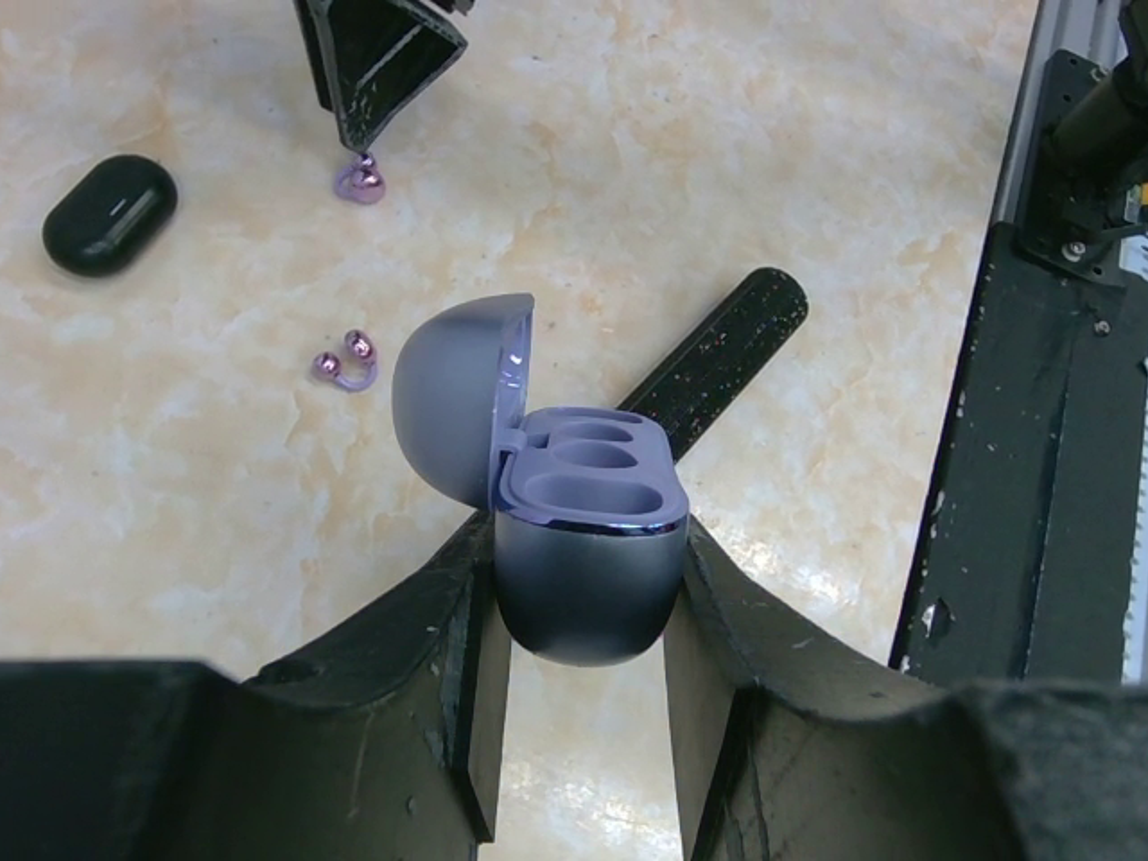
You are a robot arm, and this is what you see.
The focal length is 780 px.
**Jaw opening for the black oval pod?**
4.1 cm

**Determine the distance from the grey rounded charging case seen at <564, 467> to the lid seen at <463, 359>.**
2.1 cm

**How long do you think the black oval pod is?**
6.5 cm

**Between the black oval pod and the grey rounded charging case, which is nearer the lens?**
the grey rounded charging case

